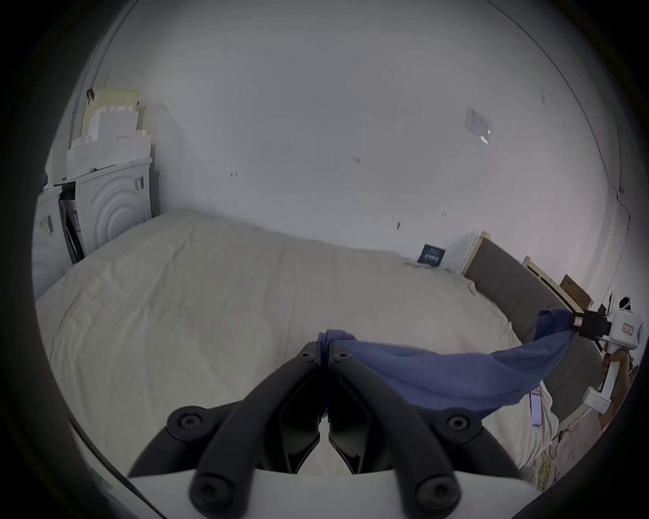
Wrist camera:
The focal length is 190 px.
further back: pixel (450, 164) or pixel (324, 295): Pixel (450, 164)
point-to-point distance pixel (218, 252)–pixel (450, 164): 126.1 cm
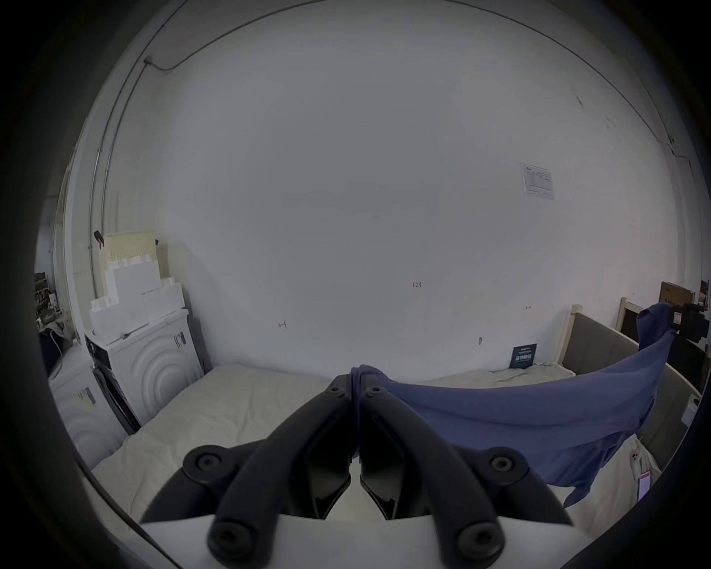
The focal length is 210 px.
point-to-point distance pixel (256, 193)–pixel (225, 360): 100.6 cm
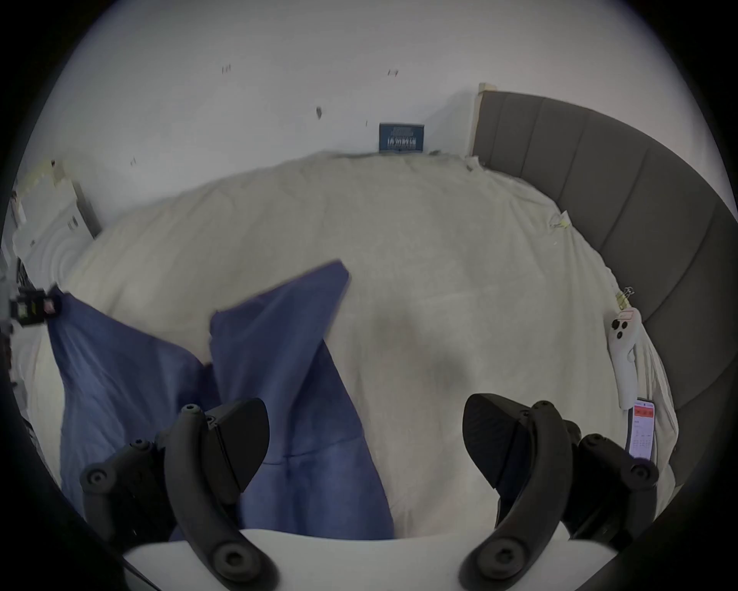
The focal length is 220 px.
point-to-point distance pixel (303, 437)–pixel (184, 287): 29.3 cm
